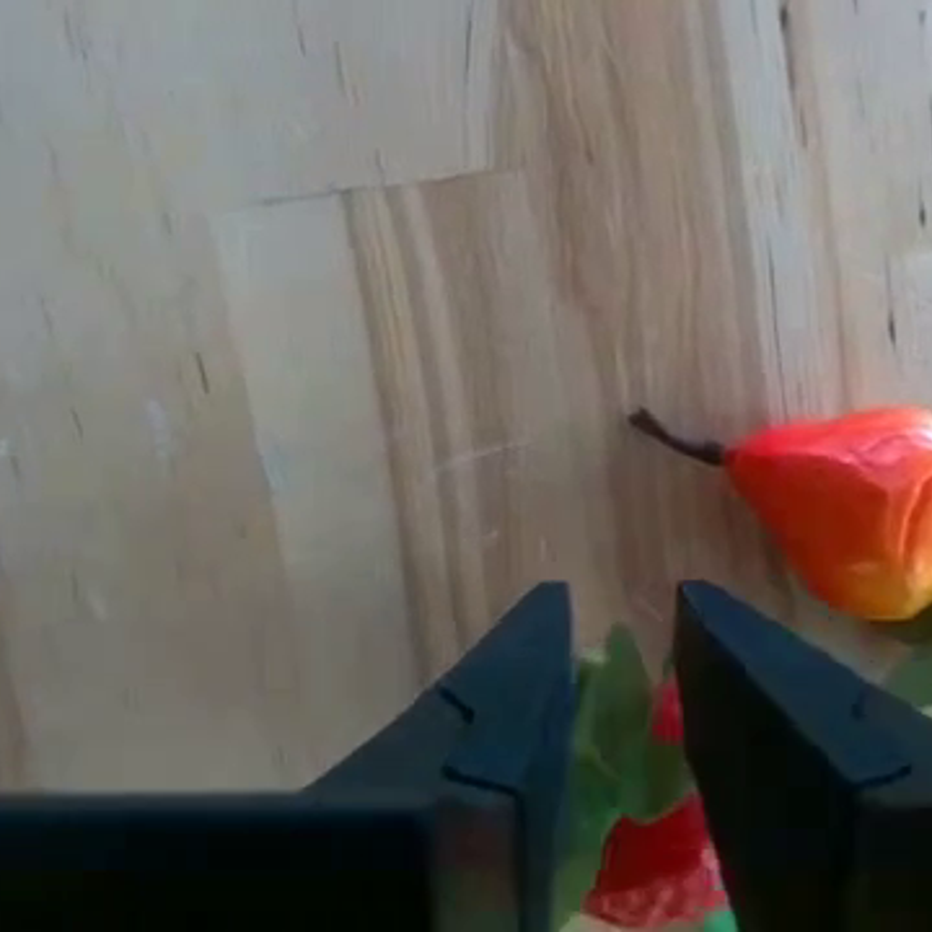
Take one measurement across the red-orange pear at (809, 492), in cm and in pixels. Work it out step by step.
Physical size: about 2.4 cm
Edge pixels: (808, 419), (812, 590)
Size in the image = sqrt((812 - 808)^2 + (590 - 419)^2) = 171 px
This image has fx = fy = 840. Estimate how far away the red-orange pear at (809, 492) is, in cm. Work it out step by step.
Distance from the camera = focal length * physical size / size in the image = 840 * 2.4 / 171 = 11.8 cm
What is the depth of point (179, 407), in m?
0.110
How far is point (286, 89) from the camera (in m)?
0.110
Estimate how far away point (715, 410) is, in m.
0.132
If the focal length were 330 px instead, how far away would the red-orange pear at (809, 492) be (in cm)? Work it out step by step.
Distance from the camera = focal length * physical size / size in the image = 330 * 2.4 / 171 = 4.6 cm
